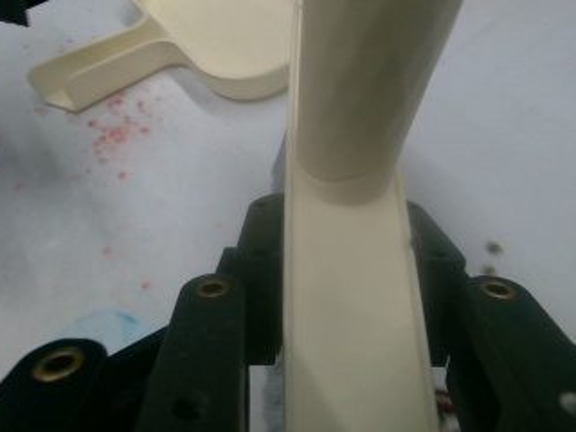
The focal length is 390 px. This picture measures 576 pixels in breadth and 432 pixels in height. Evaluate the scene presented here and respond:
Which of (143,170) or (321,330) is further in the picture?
(143,170)

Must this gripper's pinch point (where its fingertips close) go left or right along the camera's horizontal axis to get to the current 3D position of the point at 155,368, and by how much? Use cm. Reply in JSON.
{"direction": "left", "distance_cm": 3.1}

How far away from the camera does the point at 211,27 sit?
0.273 m

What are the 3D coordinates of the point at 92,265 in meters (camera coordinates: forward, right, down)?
(0.183, -0.090, 0.023)

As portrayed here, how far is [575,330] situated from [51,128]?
0.283 meters

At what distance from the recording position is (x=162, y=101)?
23.9cm

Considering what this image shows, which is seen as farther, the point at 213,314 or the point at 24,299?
the point at 24,299

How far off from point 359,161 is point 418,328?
3.6 cm

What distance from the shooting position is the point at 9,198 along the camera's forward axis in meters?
0.211

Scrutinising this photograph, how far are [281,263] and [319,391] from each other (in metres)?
0.026

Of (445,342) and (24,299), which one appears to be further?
(24,299)

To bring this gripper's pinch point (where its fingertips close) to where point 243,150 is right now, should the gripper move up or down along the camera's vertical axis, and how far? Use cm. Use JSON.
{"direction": "up", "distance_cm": 4.2}

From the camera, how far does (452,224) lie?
0.172 meters

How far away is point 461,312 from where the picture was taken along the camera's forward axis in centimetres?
7.0

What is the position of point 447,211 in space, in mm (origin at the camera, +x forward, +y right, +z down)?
(176, 73, -2)

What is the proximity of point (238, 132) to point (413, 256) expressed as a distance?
0.156m

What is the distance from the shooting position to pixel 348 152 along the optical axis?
81 millimetres

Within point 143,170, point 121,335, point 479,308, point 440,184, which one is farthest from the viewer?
point 143,170

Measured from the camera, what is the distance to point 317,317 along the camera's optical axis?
75 mm

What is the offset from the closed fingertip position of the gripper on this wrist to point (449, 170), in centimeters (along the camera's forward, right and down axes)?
(7.6, 6.6, -2.9)

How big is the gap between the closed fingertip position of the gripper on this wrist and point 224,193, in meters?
0.097

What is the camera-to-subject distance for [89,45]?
240 mm

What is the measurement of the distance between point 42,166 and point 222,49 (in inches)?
5.12

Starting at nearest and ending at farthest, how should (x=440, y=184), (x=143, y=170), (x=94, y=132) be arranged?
1. (x=440, y=184)
2. (x=143, y=170)
3. (x=94, y=132)

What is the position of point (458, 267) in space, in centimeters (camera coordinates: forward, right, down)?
(7.8, 3.4, 1.0)

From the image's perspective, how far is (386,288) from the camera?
0.253 ft

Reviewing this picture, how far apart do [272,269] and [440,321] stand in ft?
0.117
